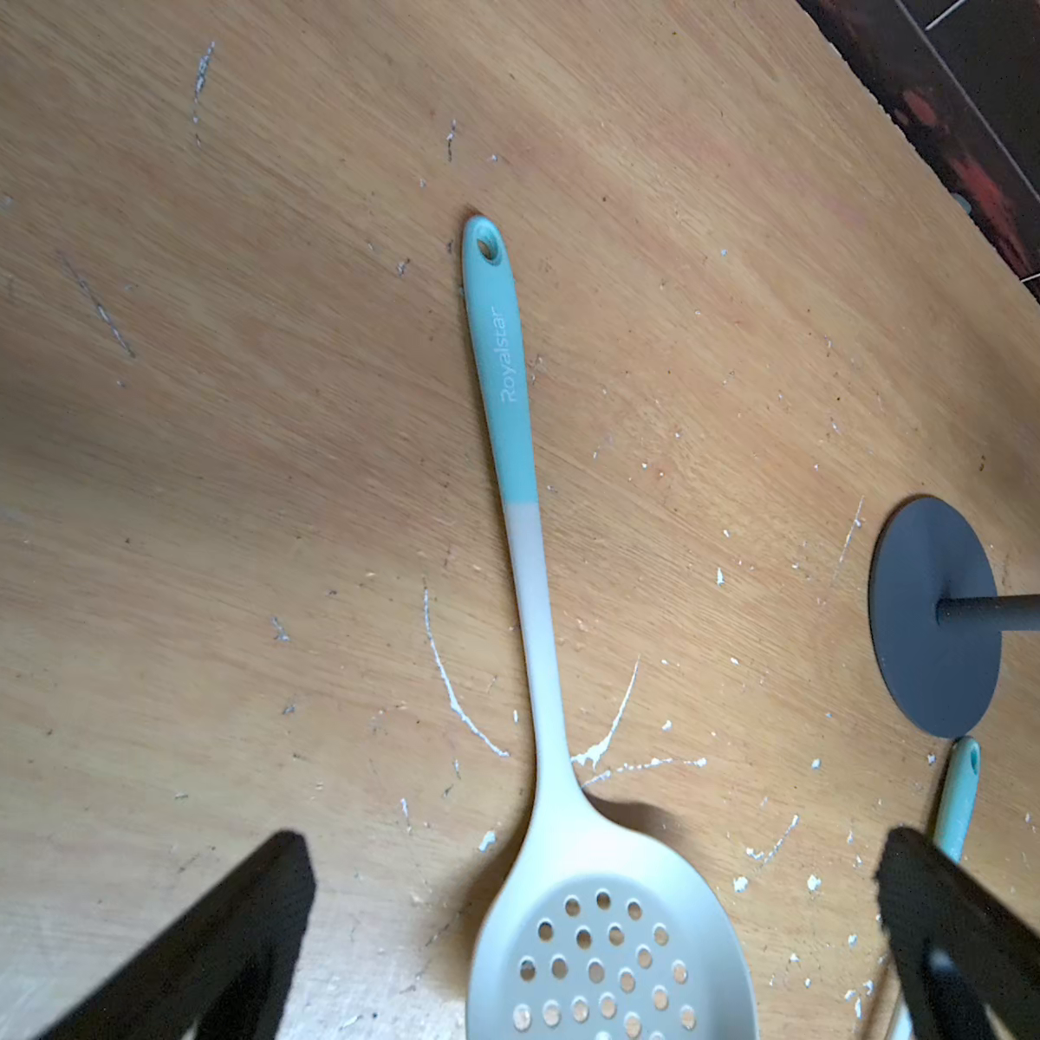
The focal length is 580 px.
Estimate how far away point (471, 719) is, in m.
0.21
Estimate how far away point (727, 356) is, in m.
0.30
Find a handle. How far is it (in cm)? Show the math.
Position in the image: (489, 283)
Endpoints: (479, 216), (560, 797)
Size in the image = √((560 - 479)² + (797 - 216)²) = 587 px
Real size ≈ 21.2 cm
Distance = focal length × real size / size in the image = 580 × 21.2 / 587 = 20.9 cm
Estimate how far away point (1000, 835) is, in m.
0.38
